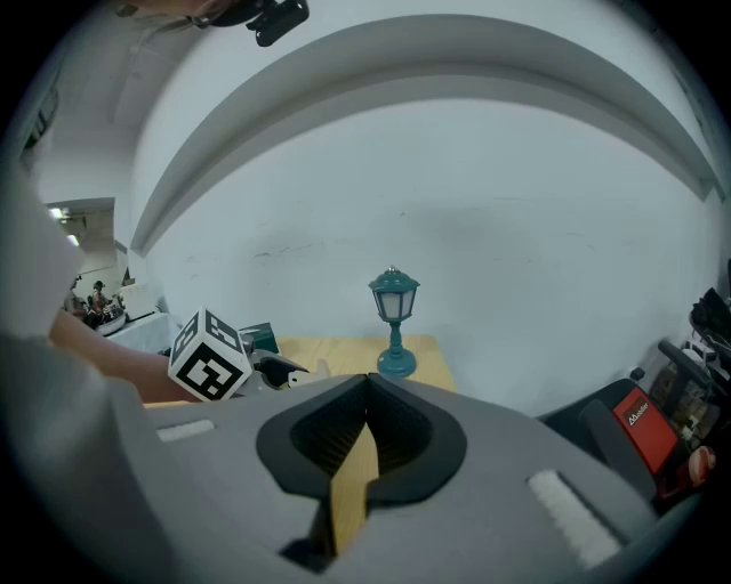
Determine whether the point at column 411, row 254 is located at a distance greater than 0.8 m from the camera. True or false? -> False.
Farther one, the point at column 360, row 343 or the point at column 449, row 229? -> point at column 360, row 343
How far from the camera would you say the point at column 363, row 216 is (metres)? -> 0.398
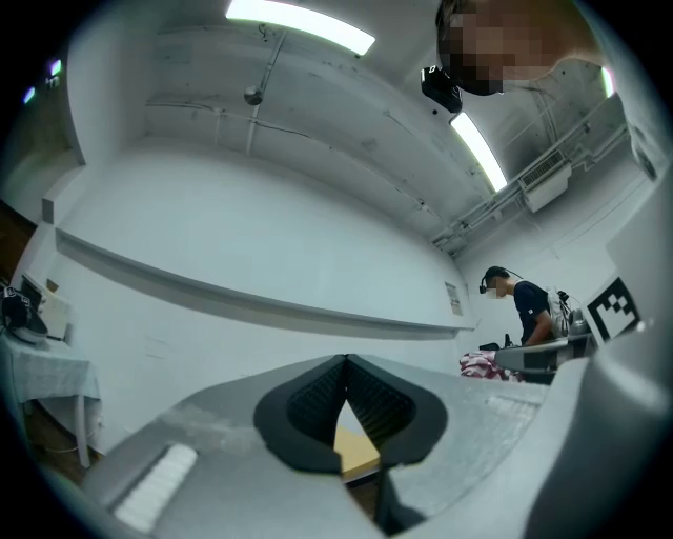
Determine whether the point at column 478, row 239 is located at a distance greater than 1 m from the camera. True or false? -> True.
How far from the camera would you say the point at column 347, row 132 is (metres)? -> 1.458
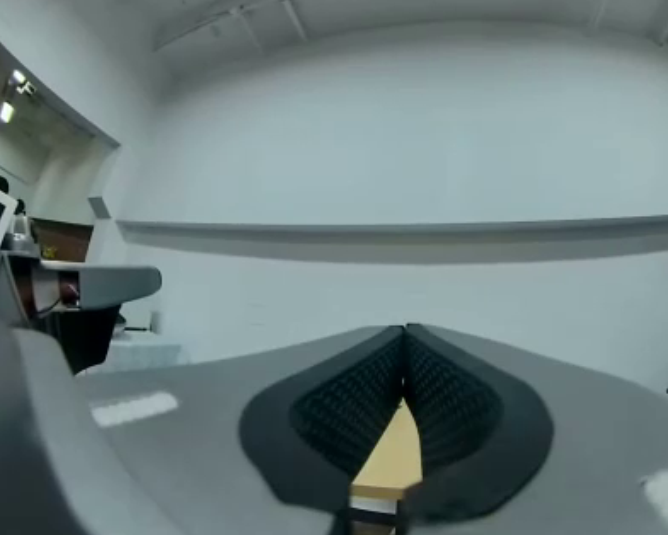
Determine whether the point at column 403, row 167 is located at a distance greater than 0.7 m from the camera. True or false? -> True.
How far from the camera would you say the point at column 207, row 242 is (metres)? -> 1.716
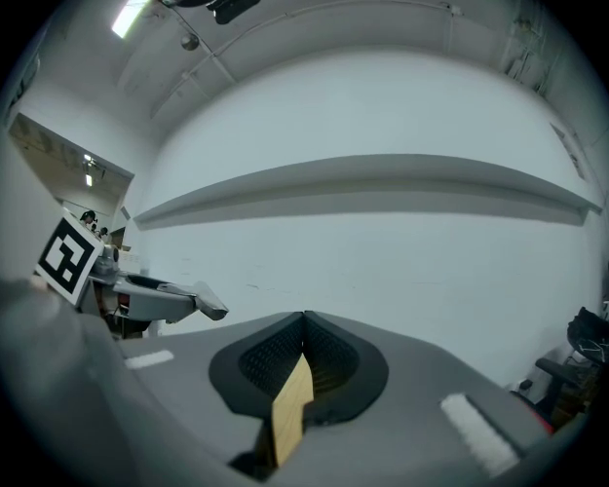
Determine whether the point at column 285, row 199 is located at a distance greater than 0.3 m from the camera. True or false? -> True.
How far from the camera would you say the point at column 329, row 206 is (metres)? -> 0.608
